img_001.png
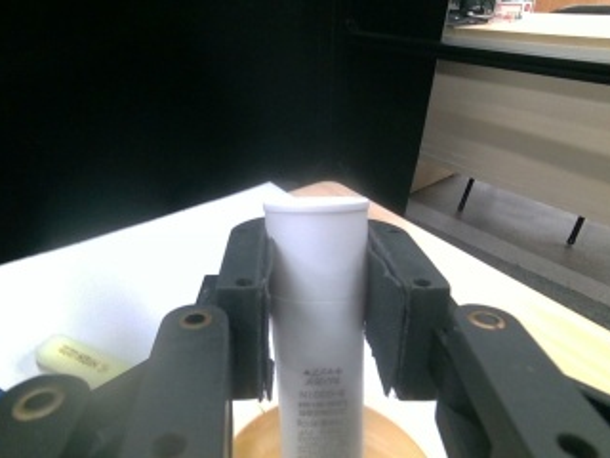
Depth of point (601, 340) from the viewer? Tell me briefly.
Looks like 0.349 m.

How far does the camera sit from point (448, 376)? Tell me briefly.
Close to 0.071 m.

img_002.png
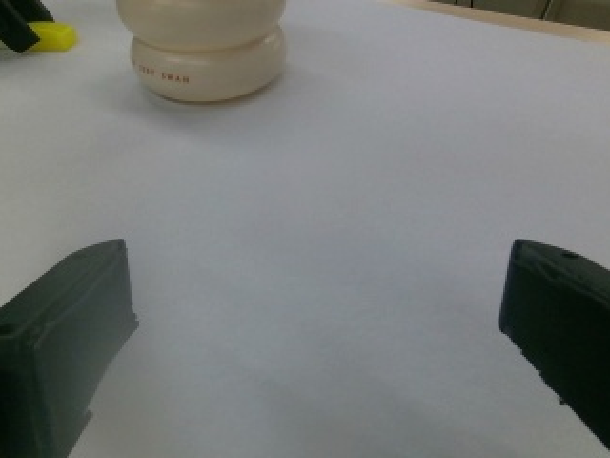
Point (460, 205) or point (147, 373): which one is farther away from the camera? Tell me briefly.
The farther one is point (460, 205).

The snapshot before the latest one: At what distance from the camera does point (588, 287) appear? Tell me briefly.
1.398 m.

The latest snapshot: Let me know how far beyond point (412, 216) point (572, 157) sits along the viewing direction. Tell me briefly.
Just about 0.034 m.

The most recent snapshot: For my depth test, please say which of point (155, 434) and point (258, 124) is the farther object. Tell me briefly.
Point (258, 124) is further away.

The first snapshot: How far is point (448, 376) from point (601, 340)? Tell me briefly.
Straight line: 0.357 m.

